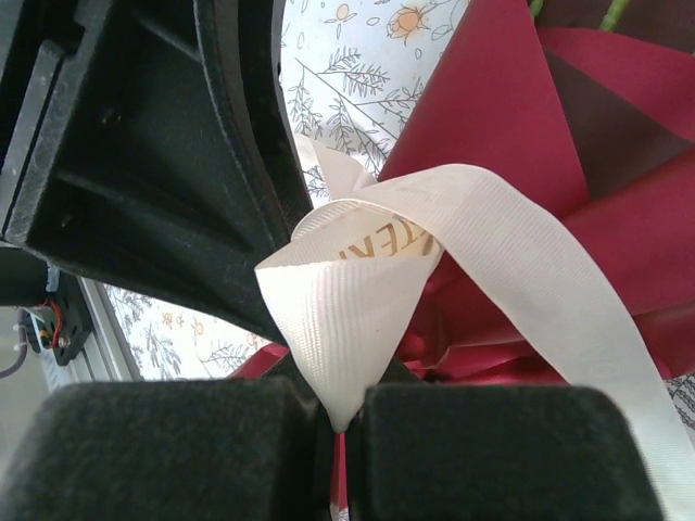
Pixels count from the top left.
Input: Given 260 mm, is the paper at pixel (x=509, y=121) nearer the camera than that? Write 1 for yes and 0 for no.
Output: 1
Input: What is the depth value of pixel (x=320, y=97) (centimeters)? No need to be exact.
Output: Along the camera's viewing axis, pixel (x=320, y=97) is 26 cm out.
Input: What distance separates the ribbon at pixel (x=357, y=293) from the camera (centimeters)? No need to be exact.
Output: The range from the camera to the ribbon at pixel (x=357, y=293) is 9 cm.
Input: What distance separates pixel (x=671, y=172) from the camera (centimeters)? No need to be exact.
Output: The estimated depth of pixel (x=671, y=172) from the camera is 10 cm.
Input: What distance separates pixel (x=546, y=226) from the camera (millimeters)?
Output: From the lens, pixel (x=546, y=226) is about 107 mm away.
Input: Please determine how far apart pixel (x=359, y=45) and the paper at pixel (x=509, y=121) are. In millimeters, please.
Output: Measured in 3D, the distance from pixel (x=359, y=45) to the paper at pixel (x=509, y=121) is 130 mm.
